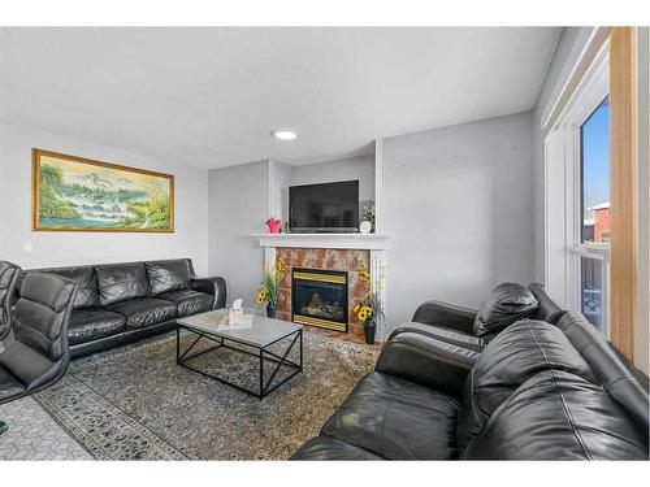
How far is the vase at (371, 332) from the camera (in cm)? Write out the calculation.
Endpoints: (370, 317), (370, 344)
Physical size ≈ 30.8 cm
Size in the image = 344 − 317 = 27 px
Focal length ≈ 280 px
Distance from the camera = focal length × physical size ÷ size in the image = 280 × 30.8 ÷ 27 = 319.4 cm
